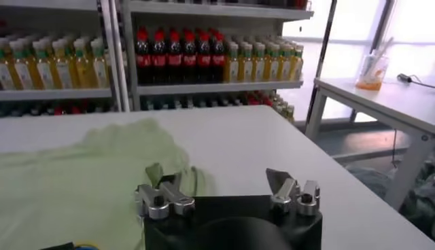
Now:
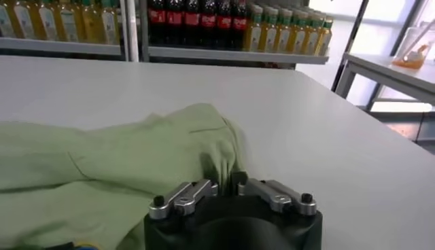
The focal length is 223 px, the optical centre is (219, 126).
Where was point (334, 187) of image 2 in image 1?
hidden
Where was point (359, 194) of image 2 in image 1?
out of view
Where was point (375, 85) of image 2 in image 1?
hidden
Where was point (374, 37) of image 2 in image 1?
[348, 55]
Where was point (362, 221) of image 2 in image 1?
out of view
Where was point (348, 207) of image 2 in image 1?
out of view
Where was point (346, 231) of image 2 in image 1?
out of view
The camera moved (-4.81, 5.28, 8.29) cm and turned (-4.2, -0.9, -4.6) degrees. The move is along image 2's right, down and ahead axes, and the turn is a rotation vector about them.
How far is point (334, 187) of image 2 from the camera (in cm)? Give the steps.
Same point in image 1: hidden, so can't triangulate
Depth ≈ 23.5 cm
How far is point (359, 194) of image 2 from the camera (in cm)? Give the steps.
Same point in image 1: out of view, so can't triangulate
Depth ≈ 23.0 cm
